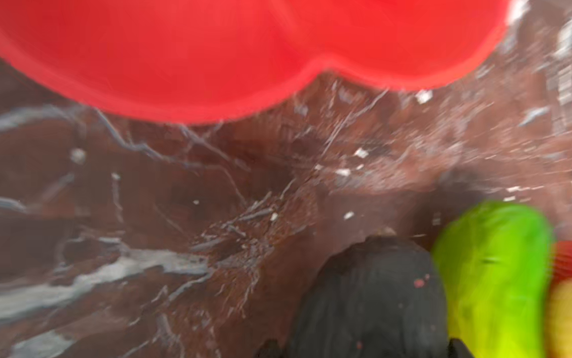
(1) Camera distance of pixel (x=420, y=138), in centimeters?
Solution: 15.0
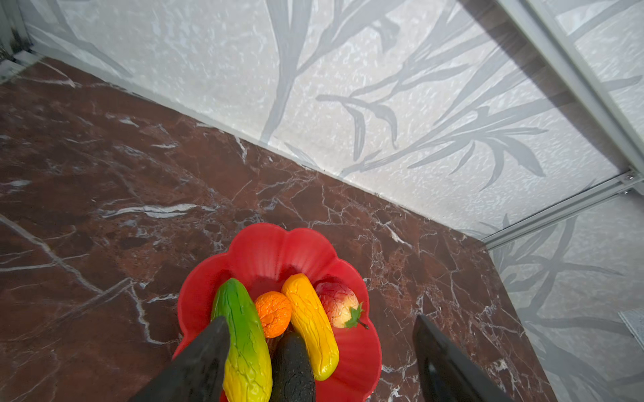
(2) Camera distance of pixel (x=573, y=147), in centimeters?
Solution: 51.7
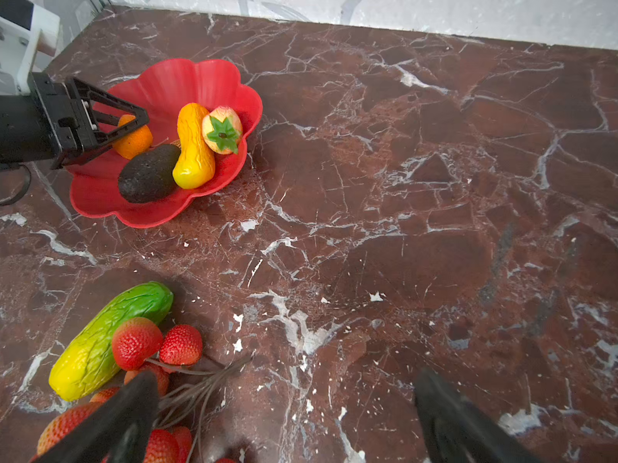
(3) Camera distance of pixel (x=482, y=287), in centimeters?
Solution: 26.4
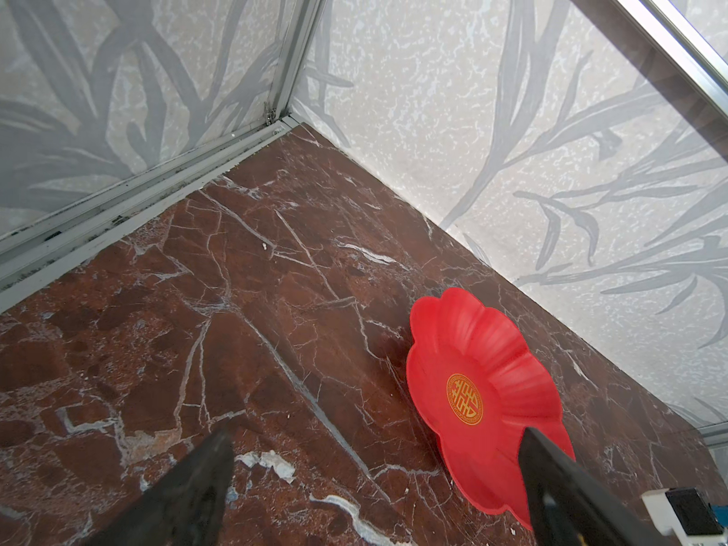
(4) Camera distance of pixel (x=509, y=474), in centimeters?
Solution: 33.9
